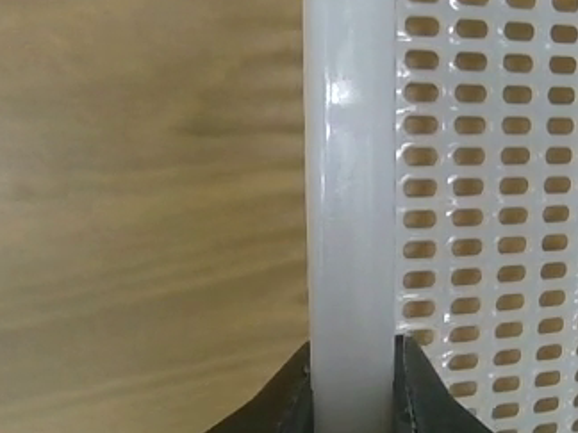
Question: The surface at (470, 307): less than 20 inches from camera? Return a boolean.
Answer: true

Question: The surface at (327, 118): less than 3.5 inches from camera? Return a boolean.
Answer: false

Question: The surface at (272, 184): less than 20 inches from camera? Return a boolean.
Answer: true

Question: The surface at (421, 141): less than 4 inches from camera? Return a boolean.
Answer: false

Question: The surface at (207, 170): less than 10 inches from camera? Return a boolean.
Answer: true

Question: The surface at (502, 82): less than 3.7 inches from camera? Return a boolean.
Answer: false

